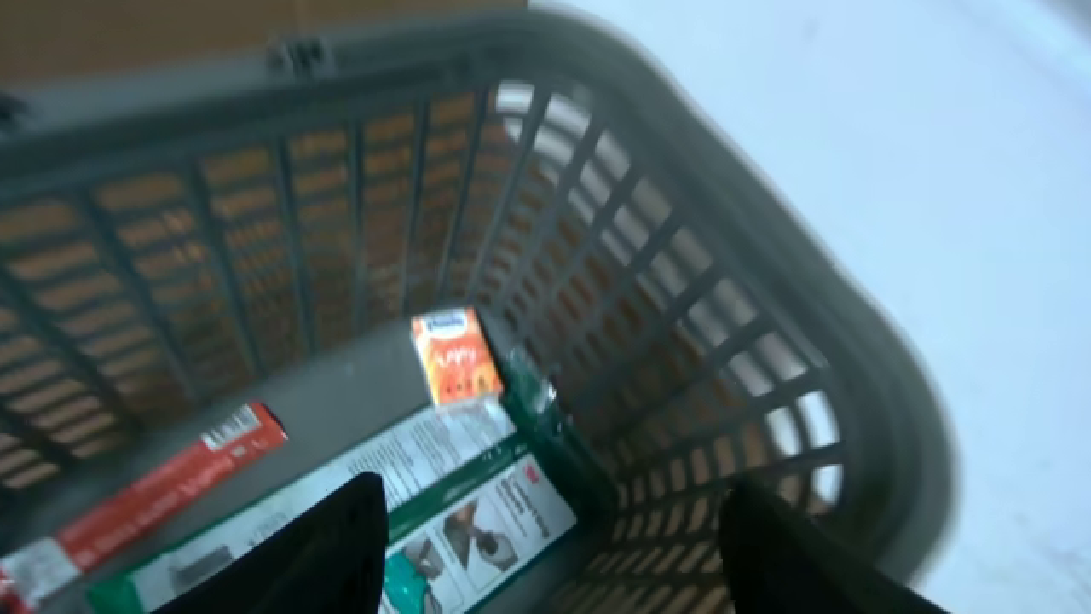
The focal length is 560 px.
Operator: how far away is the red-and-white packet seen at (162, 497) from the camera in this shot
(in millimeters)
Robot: 332
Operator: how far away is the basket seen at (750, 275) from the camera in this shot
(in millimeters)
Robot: 271
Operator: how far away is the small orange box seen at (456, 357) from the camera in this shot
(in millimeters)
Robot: 409
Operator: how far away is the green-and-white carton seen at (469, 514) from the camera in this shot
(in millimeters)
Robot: 378
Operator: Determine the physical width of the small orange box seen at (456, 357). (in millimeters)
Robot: 51
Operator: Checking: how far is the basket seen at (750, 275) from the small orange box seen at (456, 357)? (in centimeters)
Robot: 22.4
